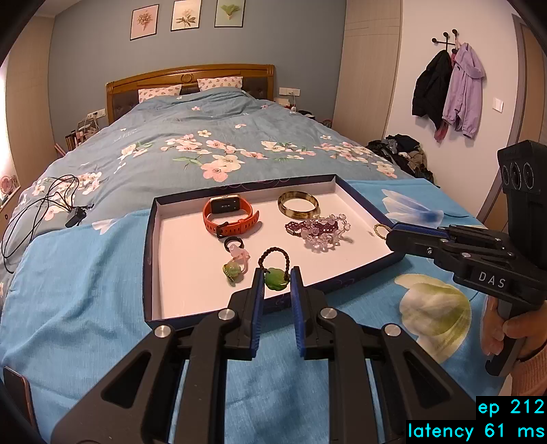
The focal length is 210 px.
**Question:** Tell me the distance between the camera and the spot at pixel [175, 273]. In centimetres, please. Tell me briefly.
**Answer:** The spot at pixel [175, 273] sits about 20.3 cm away.

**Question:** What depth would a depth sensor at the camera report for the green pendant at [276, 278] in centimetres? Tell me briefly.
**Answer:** Close to 12.5 cm.

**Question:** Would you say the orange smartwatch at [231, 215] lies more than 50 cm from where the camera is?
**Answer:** No.

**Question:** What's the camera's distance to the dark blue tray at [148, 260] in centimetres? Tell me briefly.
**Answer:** Somewhere near 18.1 cm.

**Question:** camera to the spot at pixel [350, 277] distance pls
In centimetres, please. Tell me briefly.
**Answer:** The camera is 19.6 cm from the spot at pixel [350, 277].

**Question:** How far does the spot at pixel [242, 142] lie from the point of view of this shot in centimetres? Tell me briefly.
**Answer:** It's about 82.7 cm away.

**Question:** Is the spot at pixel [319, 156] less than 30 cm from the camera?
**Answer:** No.

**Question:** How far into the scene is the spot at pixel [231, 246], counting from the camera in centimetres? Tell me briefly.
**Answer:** I'd estimate 22.5 cm.

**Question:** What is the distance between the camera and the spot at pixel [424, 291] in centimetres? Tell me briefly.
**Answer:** Approximately 20.1 cm.

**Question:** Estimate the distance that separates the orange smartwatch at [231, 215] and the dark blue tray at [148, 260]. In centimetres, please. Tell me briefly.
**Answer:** I get 13.4 cm.

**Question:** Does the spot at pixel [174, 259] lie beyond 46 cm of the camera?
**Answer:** No.

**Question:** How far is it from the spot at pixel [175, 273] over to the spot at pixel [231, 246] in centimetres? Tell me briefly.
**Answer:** Straight line: 7.0 cm.

